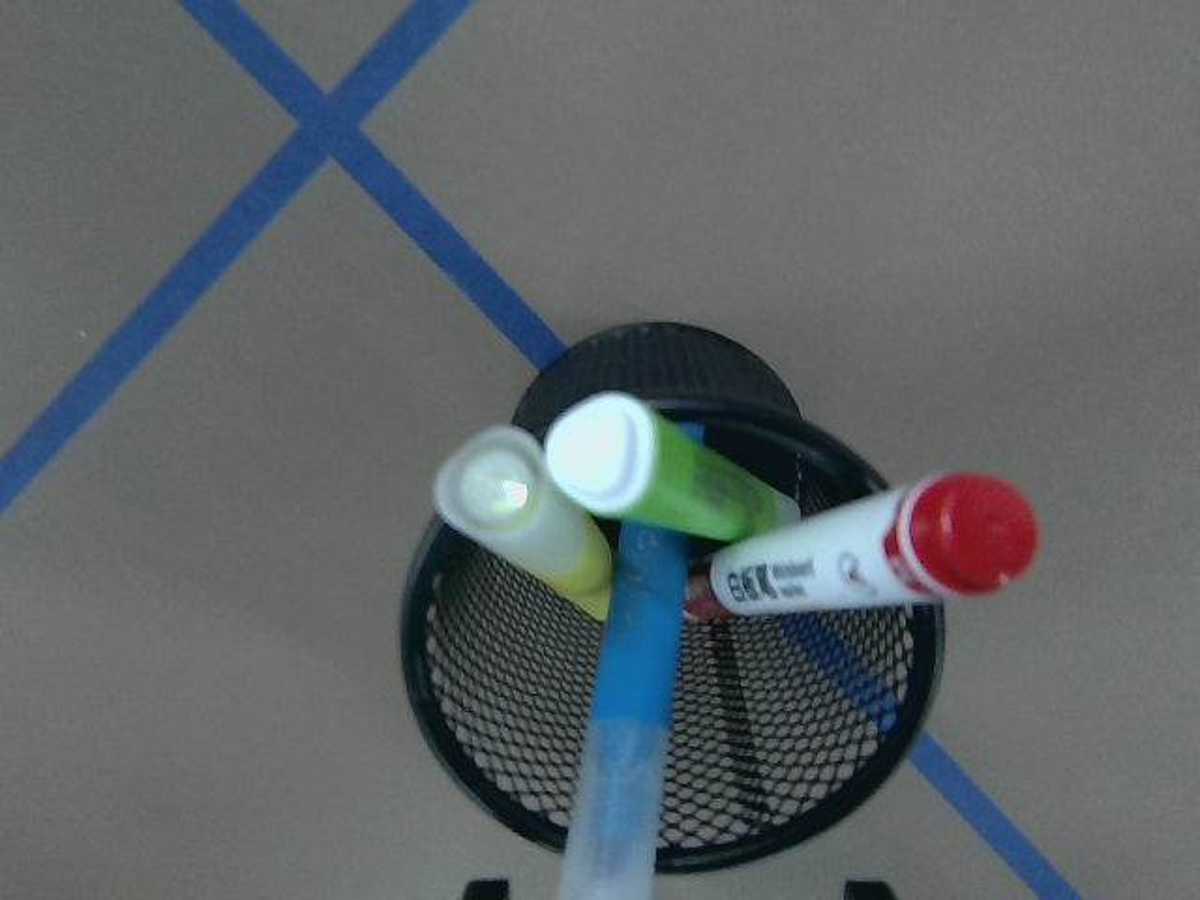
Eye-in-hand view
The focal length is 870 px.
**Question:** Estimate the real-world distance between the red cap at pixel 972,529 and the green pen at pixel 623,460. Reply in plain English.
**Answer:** From the red cap at pixel 972,529 to the green pen at pixel 623,460 it is 4 cm.

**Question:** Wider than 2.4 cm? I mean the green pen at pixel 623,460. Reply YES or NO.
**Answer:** NO

